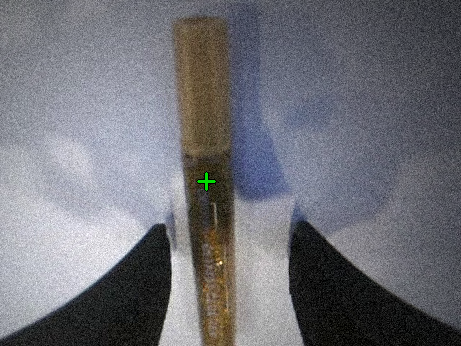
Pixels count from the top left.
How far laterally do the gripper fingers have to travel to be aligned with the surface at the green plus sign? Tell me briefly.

It comes to 0.6 cm to the left.

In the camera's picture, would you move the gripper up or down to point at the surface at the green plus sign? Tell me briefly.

Go up to aim at the surface at the green plus sign.

